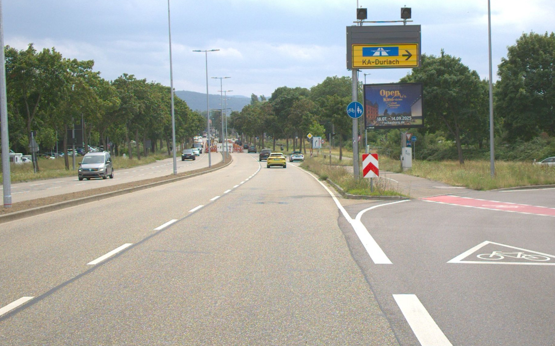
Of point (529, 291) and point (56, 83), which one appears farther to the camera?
point (56, 83)

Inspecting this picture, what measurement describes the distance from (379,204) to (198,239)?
40.2ft

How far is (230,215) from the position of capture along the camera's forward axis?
78.6 ft

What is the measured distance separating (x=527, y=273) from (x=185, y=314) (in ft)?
16.9

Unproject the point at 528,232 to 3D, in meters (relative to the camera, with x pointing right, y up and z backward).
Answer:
(4.82, -1.14, -20.14)

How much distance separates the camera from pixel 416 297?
10.8 metres

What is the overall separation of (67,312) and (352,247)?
734cm

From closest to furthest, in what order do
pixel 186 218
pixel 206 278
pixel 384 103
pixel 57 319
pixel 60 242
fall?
pixel 57 319 < pixel 206 278 < pixel 60 242 < pixel 186 218 < pixel 384 103

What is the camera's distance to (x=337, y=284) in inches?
470

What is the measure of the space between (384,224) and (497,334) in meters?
12.8

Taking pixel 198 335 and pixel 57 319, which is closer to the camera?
pixel 198 335

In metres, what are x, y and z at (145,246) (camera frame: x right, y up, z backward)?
(-2.08, -1.15, -16.55)

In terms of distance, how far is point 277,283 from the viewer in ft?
38.9

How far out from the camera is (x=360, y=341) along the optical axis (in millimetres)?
8473

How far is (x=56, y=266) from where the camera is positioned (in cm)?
1354

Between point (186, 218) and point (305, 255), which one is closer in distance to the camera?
point (305, 255)

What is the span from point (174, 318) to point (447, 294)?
3220 mm

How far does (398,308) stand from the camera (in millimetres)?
10074

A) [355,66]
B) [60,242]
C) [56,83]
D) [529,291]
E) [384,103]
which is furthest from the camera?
[56,83]

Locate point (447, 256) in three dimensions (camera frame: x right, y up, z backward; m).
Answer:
(2.45, -1.20, -15.12)

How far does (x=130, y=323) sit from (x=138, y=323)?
7 cm

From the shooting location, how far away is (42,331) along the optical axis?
8.78 metres

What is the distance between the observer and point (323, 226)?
815 inches
